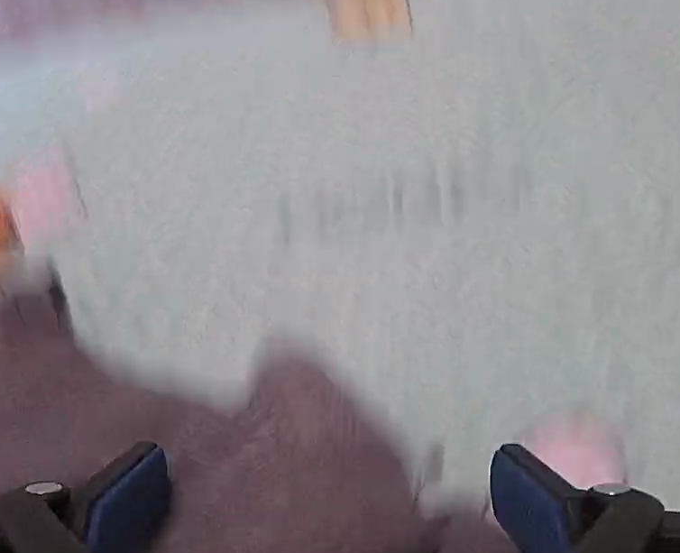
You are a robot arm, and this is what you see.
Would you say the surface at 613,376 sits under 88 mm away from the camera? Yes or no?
No.
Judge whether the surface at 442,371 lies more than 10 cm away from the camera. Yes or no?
Yes.
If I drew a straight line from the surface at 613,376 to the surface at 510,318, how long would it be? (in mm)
44 mm.
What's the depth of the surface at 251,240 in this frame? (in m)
0.299 m.
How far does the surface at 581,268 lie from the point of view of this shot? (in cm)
24.7 cm.
